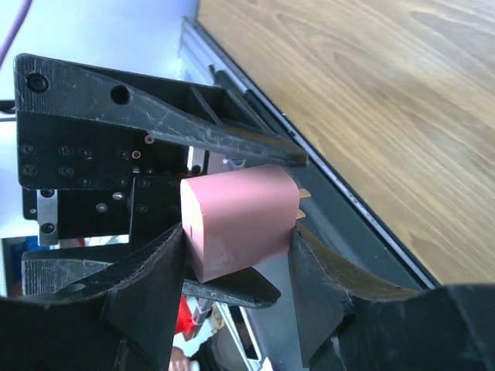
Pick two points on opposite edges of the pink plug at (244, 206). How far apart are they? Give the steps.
True size ≈ 4.2 cm
Endpoints: (238, 170), (255, 264)
Apparent size = √((255 − 238)² + (264 − 170)²) = 96 px
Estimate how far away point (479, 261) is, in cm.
26.7
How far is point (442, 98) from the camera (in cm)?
26.3
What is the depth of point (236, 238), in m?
0.123
